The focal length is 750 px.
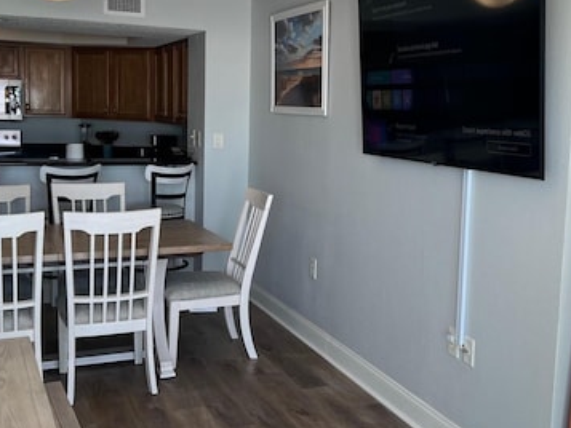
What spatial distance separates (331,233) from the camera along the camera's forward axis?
14.4 feet

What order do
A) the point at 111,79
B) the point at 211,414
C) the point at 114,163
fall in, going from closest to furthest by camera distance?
the point at 211,414, the point at 114,163, the point at 111,79

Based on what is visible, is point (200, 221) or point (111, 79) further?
point (111, 79)

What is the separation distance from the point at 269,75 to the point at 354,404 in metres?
2.46

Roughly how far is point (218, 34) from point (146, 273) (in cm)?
225

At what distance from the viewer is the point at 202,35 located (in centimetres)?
561

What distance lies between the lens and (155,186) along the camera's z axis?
560 cm

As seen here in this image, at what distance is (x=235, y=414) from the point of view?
12.0 feet

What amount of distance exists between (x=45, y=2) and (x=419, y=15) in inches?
119

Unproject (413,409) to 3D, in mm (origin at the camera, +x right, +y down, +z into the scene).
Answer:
(608, 927, 3529)

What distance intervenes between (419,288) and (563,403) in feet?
3.14

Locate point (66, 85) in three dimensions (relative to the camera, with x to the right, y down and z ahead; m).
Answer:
(-2.36, -1.40, 8.21)

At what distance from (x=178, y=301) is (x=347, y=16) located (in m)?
1.80

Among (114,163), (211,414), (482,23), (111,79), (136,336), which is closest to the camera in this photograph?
(482,23)

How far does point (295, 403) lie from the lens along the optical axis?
12.4 feet

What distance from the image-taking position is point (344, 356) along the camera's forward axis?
4232 mm

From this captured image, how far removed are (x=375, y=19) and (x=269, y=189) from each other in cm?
206

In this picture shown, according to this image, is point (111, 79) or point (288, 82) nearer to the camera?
point (288, 82)

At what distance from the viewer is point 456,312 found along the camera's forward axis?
317cm

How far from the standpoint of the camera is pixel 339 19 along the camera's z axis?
4130 millimetres

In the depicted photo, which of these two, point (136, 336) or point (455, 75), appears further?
point (136, 336)

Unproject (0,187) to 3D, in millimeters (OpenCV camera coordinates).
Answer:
(-1666, -158, 4496)

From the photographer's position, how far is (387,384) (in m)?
3.77
